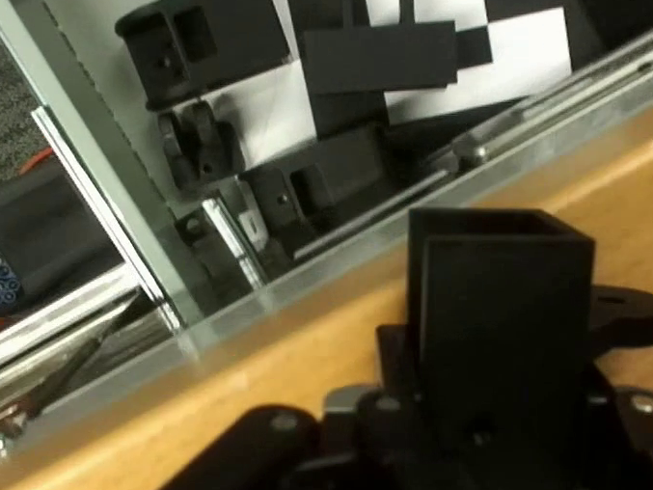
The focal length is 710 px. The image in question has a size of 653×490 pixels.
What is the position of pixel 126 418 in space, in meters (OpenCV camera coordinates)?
(-0.053, 0.046, 0.188)

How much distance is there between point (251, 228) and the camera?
413 millimetres

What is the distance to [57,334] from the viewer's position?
0.439 m

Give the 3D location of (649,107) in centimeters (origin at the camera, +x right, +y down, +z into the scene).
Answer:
(9.0, -3.8, 19.7)

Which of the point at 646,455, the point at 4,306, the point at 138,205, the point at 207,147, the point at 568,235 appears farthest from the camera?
the point at 4,306

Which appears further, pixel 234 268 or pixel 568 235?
pixel 234 268

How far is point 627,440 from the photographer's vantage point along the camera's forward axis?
11.8 cm

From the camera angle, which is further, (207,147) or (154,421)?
(207,147)

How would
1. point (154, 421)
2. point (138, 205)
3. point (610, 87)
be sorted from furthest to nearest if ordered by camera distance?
point (138, 205) > point (610, 87) > point (154, 421)

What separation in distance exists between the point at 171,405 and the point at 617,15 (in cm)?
33.6

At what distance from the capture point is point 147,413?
18.2 centimetres

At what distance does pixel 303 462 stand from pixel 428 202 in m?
0.132

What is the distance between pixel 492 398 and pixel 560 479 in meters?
0.022

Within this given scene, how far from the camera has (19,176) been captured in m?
1.070

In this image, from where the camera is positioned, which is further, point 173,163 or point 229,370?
point 173,163

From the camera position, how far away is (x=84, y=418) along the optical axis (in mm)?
212

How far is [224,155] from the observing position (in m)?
0.391

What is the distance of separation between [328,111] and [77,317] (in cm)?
19.8

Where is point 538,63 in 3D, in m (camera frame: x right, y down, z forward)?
(0.118, -0.101, 0.395)

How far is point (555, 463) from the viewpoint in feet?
0.456

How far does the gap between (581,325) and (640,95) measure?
11.2 cm

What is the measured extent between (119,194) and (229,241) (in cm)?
6.0

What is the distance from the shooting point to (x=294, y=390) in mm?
176
